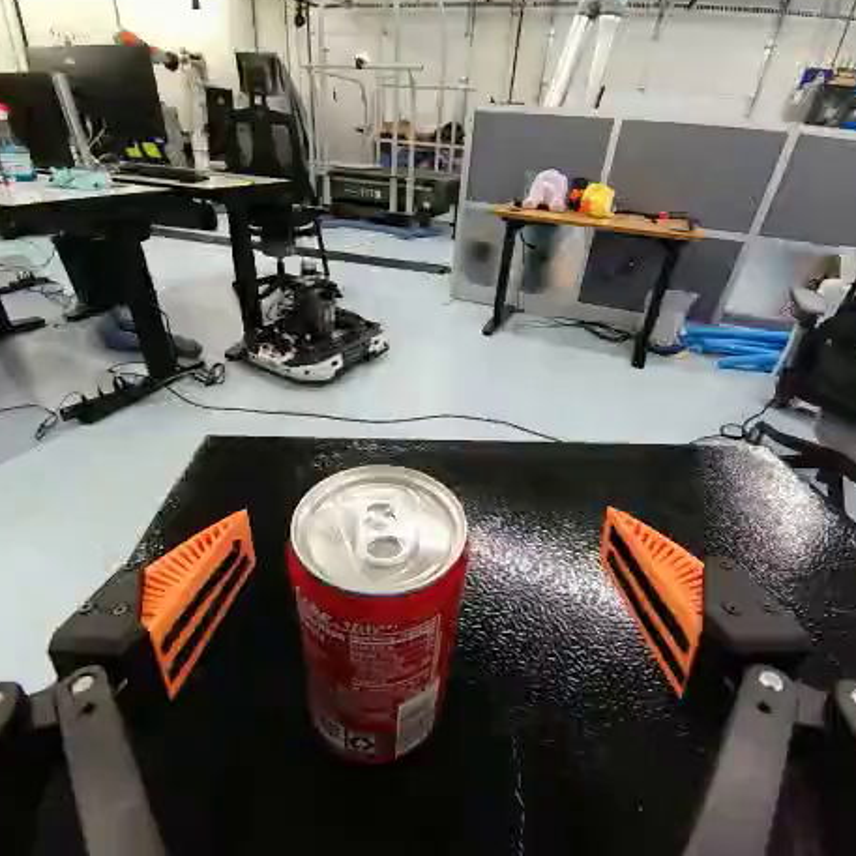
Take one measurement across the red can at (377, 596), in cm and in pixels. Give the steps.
Physical size ≈ 11.6 cm
Edge pixels: (377, 467), (377, 761)
Size in the image = 761 - 467 = 294 px
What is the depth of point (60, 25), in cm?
501.4
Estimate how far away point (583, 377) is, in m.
2.359
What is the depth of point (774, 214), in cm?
245.3
